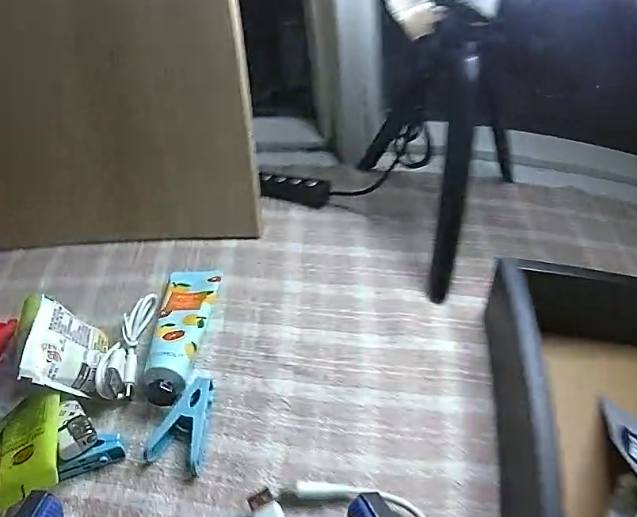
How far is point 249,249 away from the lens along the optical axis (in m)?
0.355

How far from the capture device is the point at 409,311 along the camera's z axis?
307 mm

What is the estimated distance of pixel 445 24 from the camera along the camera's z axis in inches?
11.30

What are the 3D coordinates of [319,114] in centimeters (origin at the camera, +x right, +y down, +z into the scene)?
(0.6, -13.6, 44.8)

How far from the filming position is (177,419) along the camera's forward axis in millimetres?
235

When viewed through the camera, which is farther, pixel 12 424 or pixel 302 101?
pixel 302 101

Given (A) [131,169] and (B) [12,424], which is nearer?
(B) [12,424]

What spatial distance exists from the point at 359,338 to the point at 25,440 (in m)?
0.198

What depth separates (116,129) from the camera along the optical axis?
32.3cm

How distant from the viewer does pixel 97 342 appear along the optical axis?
0.267m

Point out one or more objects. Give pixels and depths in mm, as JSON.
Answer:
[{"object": "black container", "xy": [524, 412], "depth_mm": 208}]

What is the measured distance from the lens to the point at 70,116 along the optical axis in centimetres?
31.8

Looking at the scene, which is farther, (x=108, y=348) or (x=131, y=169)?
(x=131, y=169)

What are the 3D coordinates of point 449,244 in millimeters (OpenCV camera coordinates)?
(84, -12, 307)

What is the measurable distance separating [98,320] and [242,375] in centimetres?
11.5

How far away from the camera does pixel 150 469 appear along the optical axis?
0.222m

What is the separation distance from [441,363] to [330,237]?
0.132 m

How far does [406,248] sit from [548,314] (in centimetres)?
11.5
